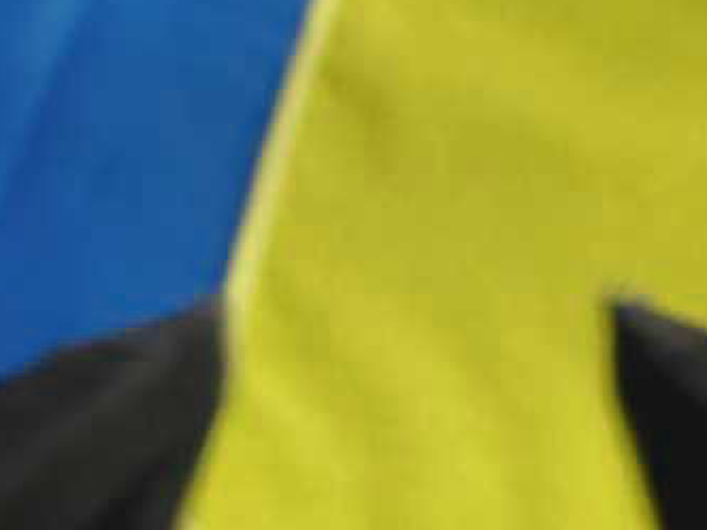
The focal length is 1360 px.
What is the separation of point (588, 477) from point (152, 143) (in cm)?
11.7

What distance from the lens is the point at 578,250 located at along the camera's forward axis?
0.921ft

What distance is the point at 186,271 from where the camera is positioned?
0.911ft

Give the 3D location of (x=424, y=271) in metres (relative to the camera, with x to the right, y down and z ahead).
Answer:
(0.015, 0.001, 0.278)

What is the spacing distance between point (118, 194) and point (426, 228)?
2.57 inches

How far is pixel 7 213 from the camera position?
0.284 metres

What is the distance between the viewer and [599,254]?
0.920 ft

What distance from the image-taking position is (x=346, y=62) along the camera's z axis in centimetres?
30.4

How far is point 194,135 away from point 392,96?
1.74 inches

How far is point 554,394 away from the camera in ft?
0.868

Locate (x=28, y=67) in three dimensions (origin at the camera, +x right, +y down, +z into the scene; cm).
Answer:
(-7.1, -4.4, 30.2)

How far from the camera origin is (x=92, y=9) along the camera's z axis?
12.21 inches

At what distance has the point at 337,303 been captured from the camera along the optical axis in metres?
0.275

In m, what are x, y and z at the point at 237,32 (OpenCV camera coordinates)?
(-0.026, -0.052, 0.308)

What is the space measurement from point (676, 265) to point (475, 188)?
0.045 metres

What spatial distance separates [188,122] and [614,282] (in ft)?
0.321

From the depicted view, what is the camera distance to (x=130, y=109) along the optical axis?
0.298 m
